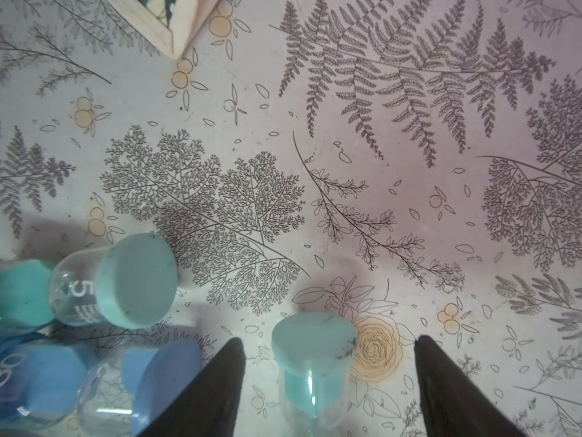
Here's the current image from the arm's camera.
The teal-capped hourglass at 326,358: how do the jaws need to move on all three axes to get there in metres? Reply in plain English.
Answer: For the tool tip to get to the teal-capped hourglass at 326,358, move it 0.001 metres left, 0.017 metres down and 0.010 metres forward.
